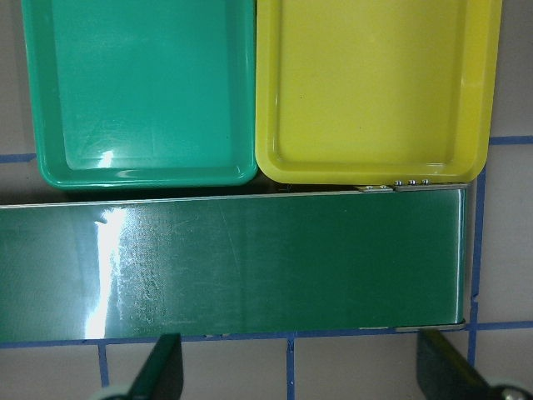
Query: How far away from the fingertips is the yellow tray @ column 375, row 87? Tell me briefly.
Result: My estimate: 36.7 cm.
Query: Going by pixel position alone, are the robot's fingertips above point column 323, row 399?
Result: Yes.
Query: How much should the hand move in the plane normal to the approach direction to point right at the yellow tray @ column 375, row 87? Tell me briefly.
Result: You'd move 11.2 cm to the right and 15.5 cm up.
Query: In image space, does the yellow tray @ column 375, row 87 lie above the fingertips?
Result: Yes.
